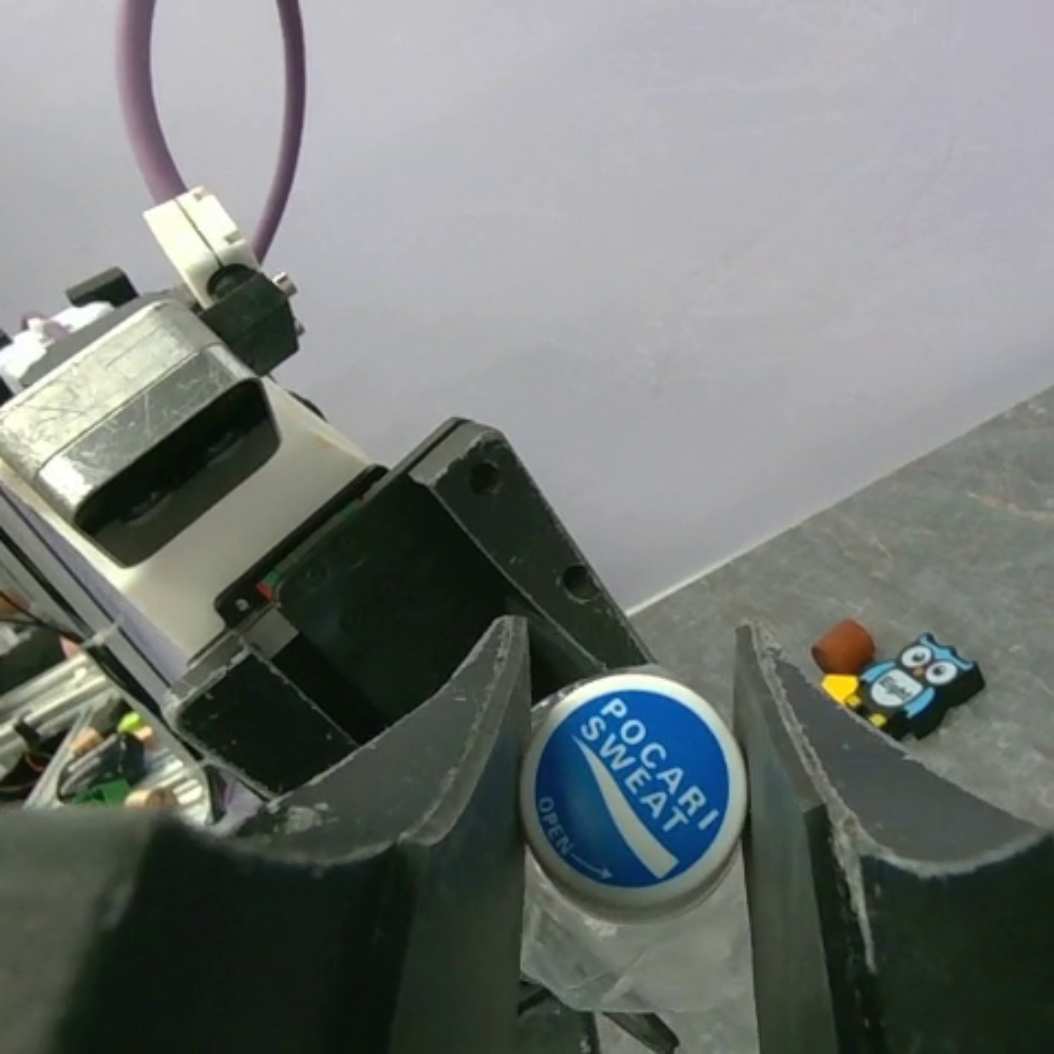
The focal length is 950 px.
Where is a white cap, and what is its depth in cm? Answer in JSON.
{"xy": [631, 780], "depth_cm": 11.6}
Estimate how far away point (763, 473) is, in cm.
85.4
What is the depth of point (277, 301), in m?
0.189
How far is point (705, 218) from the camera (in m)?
0.760
